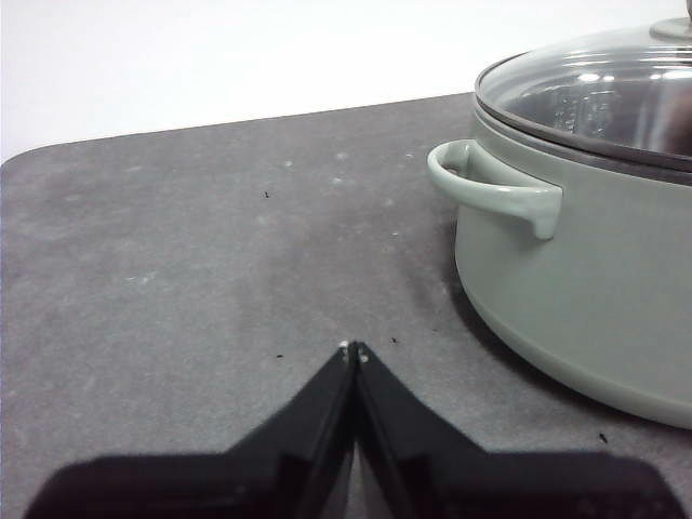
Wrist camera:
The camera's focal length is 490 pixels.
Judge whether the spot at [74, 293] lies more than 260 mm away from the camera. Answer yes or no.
yes
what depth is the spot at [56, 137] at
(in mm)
It's roughly 699 mm from the lens.
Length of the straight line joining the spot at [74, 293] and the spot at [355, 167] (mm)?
Roughly 308 mm in a straight line.
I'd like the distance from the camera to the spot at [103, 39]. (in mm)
The depth is 648 mm.
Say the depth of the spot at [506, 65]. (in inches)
Depth: 12.2 in.
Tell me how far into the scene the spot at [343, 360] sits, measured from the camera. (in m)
It's roughly 0.117 m from the lens.
